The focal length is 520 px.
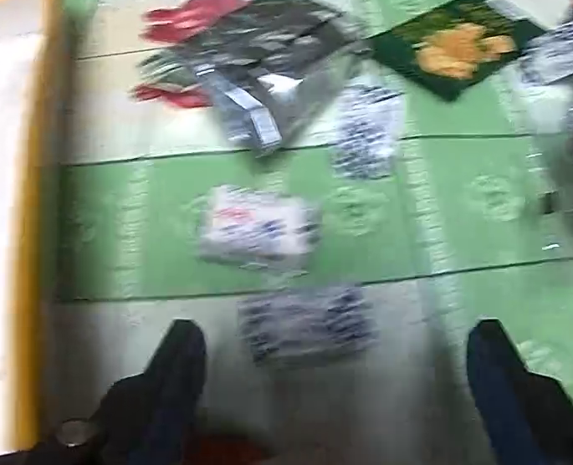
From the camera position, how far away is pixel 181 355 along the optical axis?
0.105m

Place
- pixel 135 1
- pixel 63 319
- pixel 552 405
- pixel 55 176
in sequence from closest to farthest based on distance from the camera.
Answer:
pixel 552 405 < pixel 63 319 < pixel 55 176 < pixel 135 1

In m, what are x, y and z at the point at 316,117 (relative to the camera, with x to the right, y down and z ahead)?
(0.012, -0.045, 0.200)

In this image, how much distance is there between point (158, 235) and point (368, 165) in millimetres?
76

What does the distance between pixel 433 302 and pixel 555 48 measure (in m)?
0.126

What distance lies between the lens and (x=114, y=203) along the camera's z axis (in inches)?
7.11

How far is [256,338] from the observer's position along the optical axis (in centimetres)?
14.6

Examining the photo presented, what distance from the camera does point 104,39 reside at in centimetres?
23.5

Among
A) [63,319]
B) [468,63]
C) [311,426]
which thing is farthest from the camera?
[468,63]

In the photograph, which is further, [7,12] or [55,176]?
[7,12]

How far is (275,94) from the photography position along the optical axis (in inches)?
6.76

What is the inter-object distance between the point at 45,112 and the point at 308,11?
0.117m

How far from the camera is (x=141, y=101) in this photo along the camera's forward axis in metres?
0.209

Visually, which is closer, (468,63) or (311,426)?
(311,426)

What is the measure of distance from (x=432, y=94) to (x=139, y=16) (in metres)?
0.156

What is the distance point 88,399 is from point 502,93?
201 mm

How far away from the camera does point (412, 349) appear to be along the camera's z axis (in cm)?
14.7

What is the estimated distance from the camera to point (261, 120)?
16.9 centimetres

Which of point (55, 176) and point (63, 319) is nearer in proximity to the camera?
point (63, 319)

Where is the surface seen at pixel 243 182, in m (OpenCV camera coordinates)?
(-0.015, -0.018, 0.184)

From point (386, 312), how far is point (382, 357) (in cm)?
1.5

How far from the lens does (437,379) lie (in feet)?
0.464

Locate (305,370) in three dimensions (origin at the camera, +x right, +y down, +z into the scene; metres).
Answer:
(0.005, 0.040, 0.146)
